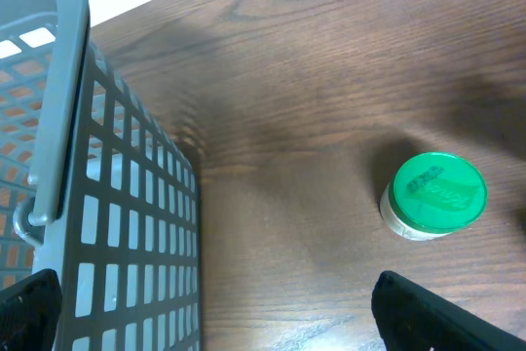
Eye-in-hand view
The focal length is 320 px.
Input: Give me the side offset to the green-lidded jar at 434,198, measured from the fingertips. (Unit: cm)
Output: Right by 17.3cm.
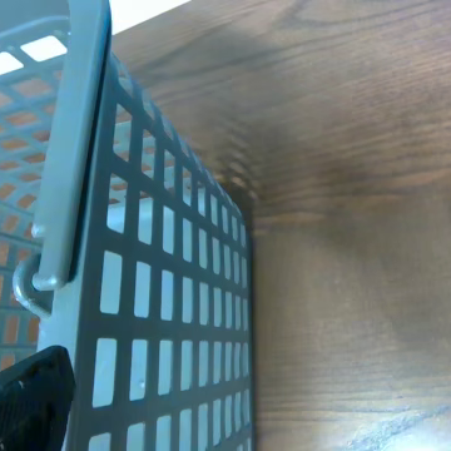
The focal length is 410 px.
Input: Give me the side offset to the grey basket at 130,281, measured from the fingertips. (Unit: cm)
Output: Left by 6.4cm.
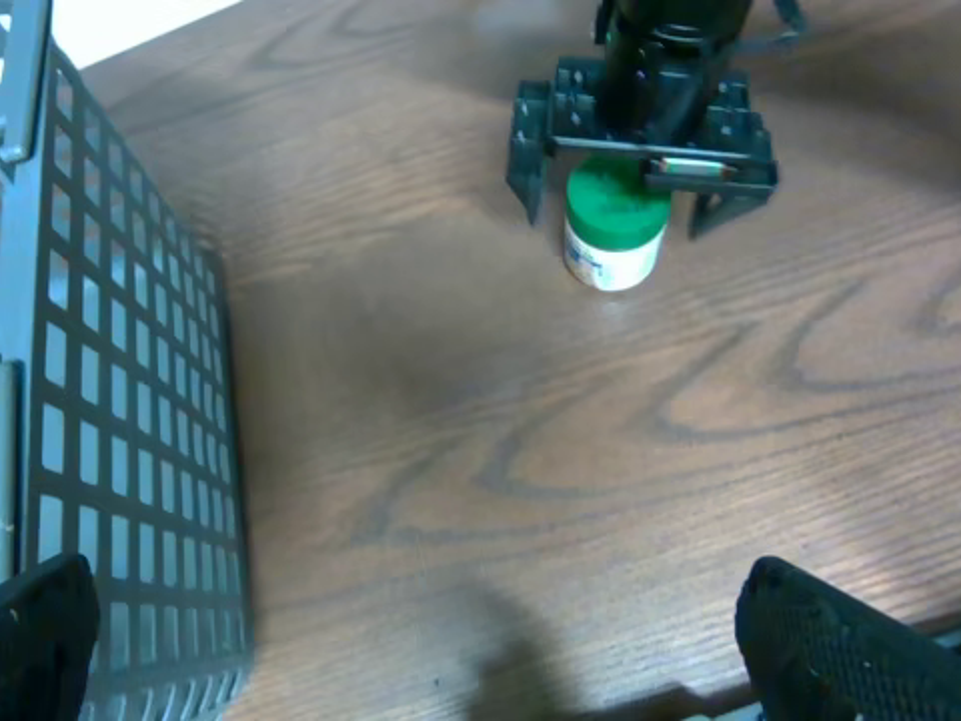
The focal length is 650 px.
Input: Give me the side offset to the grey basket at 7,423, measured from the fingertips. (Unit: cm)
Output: Left by 12.8cm.
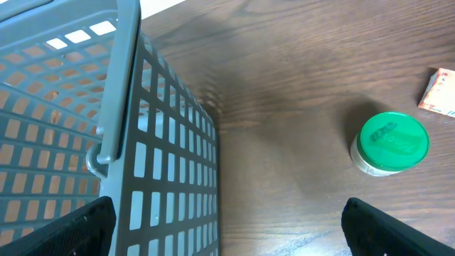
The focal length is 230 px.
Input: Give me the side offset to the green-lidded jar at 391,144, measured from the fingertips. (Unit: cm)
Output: Right by 17.8cm.
